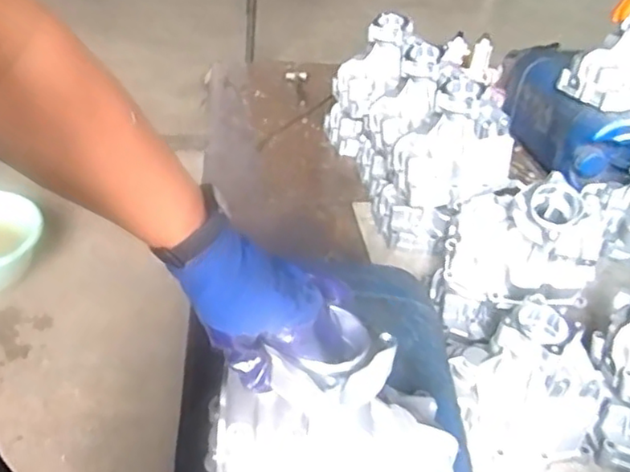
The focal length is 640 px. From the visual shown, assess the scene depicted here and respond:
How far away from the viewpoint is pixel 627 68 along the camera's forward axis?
149.4 centimetres

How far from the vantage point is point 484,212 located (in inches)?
42.51

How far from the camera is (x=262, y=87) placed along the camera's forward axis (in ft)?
6.831

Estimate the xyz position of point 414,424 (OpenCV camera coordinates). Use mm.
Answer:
(87, 167, 578)

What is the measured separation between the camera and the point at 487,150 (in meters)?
1.284

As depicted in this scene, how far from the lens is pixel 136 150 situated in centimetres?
38.3

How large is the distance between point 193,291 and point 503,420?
0.630 meters

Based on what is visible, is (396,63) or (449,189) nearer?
(449,189)

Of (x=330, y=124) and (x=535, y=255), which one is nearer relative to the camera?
(x=535, y=255)

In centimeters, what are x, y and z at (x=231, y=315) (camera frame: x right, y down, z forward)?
(-6.1, 5.8, 46.3)

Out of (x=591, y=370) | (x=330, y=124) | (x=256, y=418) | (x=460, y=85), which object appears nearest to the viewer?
(x=256, y=418)

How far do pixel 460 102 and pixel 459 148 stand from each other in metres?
0.089

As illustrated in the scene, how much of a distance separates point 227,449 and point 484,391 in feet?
1.729

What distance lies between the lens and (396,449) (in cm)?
57.5

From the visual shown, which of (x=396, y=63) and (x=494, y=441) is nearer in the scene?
(x=494, y=441)

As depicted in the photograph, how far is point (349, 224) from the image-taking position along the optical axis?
56.35 inches

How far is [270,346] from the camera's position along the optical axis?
505 millimetres

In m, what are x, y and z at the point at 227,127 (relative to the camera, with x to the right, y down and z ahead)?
(-0.222, -0.276, 1.604)

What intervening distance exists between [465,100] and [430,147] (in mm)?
110

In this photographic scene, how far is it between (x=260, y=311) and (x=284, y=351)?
46mm

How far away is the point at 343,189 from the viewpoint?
5.005 ft

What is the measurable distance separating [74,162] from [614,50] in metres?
1.466

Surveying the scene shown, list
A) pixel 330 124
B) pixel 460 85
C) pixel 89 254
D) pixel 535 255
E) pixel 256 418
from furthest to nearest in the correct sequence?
pixel 89 254 → pixel 330 124 → pixel 460 85 → pixel 535 255 → pixel 256 418
